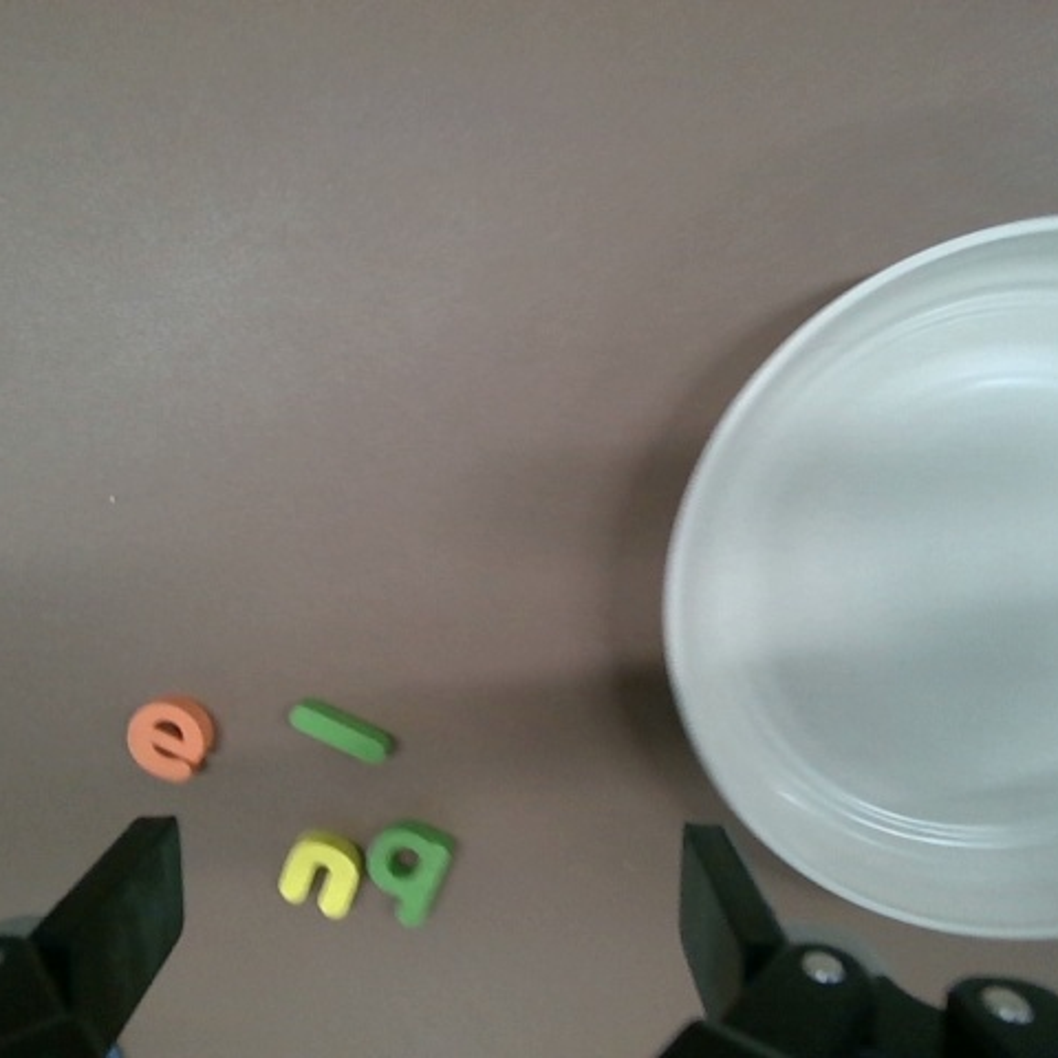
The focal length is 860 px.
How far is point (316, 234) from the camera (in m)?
0.246
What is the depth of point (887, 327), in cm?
23.0
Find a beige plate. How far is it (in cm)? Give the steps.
Location: (951, 574)
Endpoints: (929, 250), (929, 926)
Apparent size = 926 - 250 = 676 px
Real size ≈ 19.0 cm
Distance = focal length * real size / apparent size = 860 * 19.0 / 676 = 24.2 cm
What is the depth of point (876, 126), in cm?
22.9
